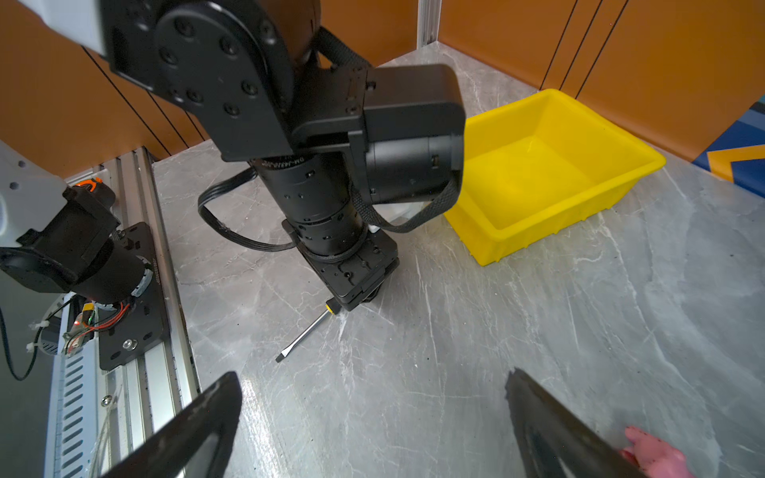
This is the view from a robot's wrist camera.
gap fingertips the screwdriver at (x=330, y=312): 23.4 cm
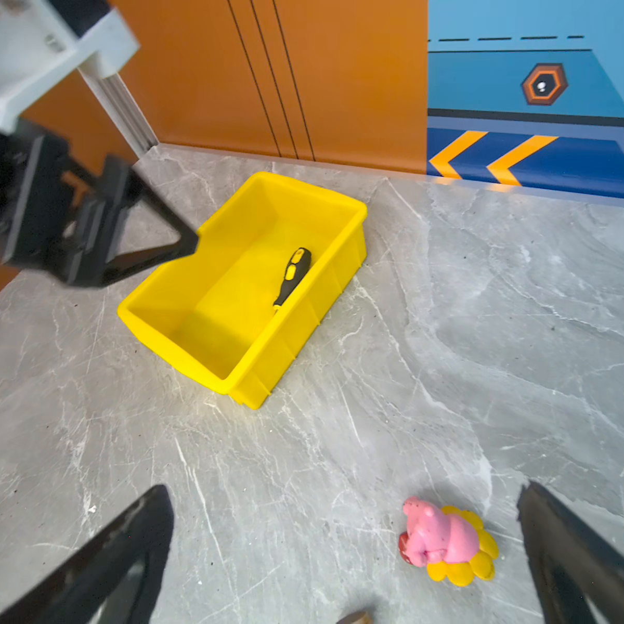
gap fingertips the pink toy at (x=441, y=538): 19.4 cm
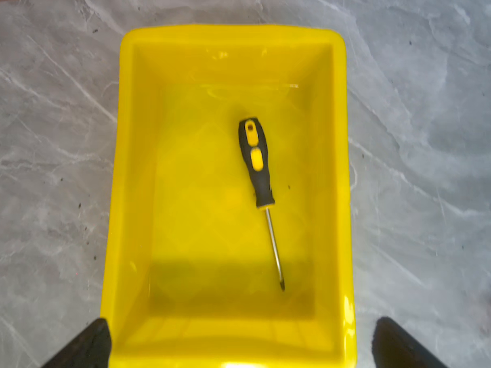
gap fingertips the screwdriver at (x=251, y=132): 18.4 cm
